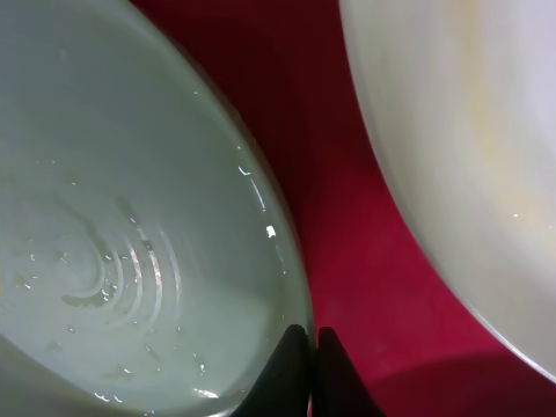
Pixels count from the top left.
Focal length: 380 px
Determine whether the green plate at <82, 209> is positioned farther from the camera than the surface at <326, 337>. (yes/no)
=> Yes
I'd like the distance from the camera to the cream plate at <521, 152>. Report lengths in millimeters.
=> 69 mm
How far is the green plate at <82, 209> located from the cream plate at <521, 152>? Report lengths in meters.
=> 0.121 m
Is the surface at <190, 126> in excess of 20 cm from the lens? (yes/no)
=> No
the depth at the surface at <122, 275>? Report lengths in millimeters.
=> 129 mm
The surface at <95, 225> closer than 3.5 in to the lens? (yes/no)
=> No
